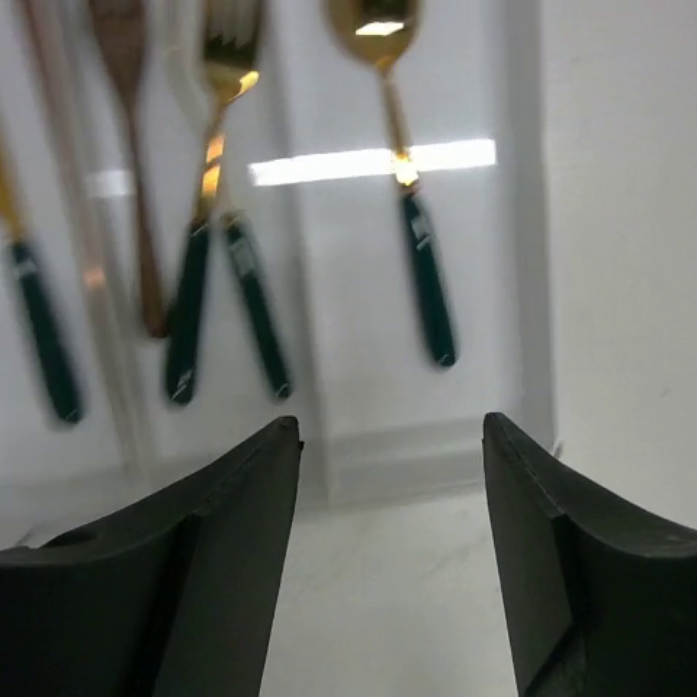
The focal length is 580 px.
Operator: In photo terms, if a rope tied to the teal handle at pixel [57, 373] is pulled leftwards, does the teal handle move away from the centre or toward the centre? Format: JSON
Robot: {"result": "away from the centre"}
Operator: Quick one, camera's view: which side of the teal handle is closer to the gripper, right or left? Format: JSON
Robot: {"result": "right"}
